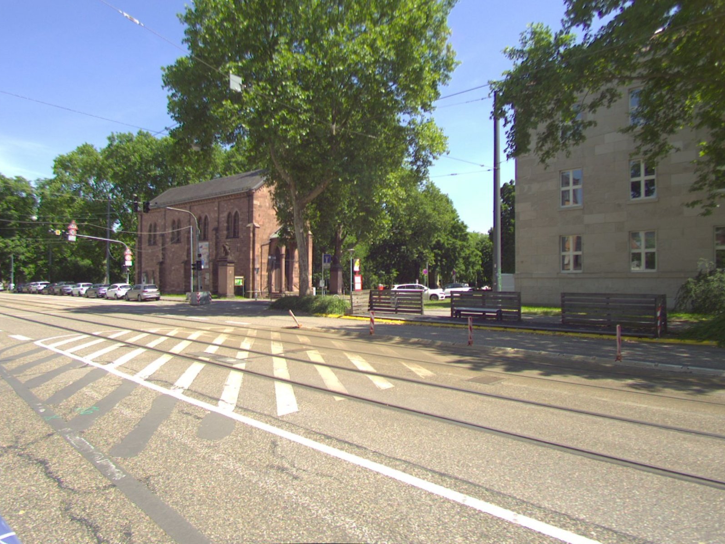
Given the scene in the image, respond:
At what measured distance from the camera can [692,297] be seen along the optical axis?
2195 cm

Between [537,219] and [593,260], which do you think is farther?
[537,219]

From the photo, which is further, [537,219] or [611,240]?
[537,219]

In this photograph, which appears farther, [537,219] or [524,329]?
[537,219]

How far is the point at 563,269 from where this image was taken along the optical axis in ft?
83.5

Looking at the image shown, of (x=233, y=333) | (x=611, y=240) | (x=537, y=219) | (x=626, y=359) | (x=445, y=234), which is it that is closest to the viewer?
(x=626, y=359)

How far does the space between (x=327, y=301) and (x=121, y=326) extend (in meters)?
11.8

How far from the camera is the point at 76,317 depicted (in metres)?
16.4

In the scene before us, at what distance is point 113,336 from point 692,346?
14.2 meters

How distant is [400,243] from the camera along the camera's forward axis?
74582 mm

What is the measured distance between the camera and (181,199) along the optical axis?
46128mm

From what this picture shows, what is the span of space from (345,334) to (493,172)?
1447 cm

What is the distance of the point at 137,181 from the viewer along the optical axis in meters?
60.2

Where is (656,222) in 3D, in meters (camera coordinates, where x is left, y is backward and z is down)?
(-14.06, -22.92, -2.31)

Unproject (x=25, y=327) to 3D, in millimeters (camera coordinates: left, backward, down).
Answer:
(9909, -12566, 1579)

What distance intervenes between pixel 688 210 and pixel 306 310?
1859 cm

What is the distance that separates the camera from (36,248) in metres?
74.9

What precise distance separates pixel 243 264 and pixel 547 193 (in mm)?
26271

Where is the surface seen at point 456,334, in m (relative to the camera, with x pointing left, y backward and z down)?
(-2.64, -13.04, 1.72)

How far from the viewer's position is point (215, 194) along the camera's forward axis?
42802 mm

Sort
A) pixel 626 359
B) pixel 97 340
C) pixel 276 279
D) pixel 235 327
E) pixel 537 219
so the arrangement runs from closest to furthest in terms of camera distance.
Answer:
pixel 626 359
pixel 97 340
pixel 235 327
pixel 537 219
pixel 276 279

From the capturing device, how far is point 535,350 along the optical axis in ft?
31.8

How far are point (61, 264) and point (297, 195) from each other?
6062 centimetres
